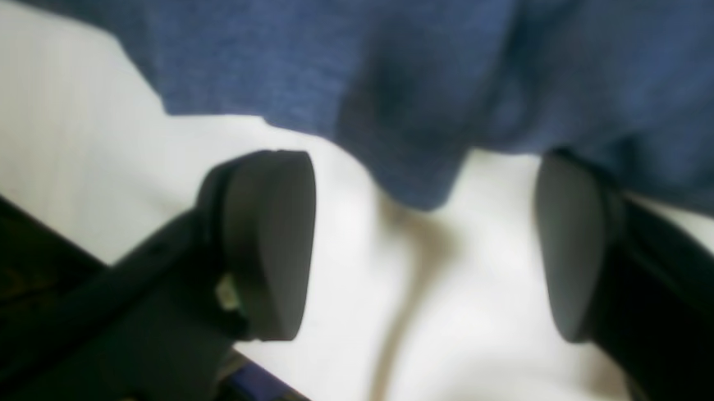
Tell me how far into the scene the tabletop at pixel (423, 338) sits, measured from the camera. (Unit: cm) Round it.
15
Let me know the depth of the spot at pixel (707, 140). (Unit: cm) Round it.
9
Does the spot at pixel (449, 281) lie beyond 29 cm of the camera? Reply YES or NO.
NO
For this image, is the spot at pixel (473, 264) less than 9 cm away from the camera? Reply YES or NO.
NO
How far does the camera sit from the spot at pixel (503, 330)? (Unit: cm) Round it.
13
